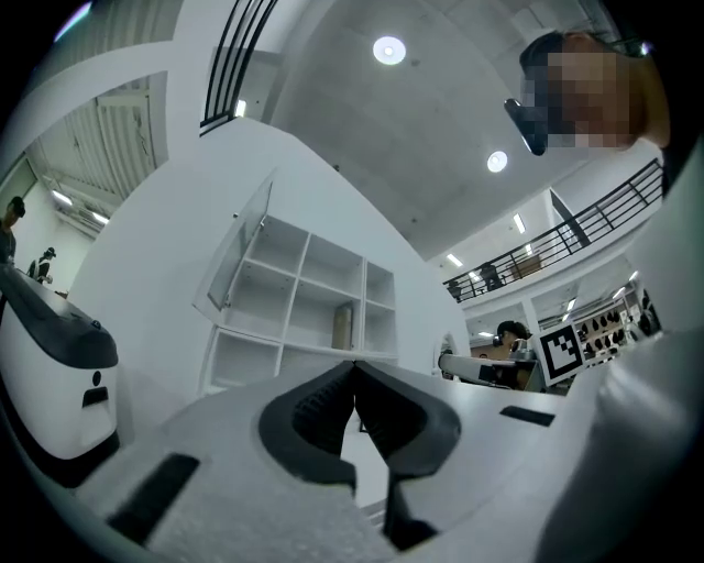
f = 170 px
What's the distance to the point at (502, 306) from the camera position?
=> Roughly 319.0 cm
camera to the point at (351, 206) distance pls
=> Roughly 178.0 cm
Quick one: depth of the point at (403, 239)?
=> Roughly 215.7 cm
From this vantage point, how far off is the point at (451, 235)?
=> Roughly 528.1 cm
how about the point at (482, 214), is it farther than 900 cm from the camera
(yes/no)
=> No
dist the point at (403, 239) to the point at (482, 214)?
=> Roughly 469.3 cm
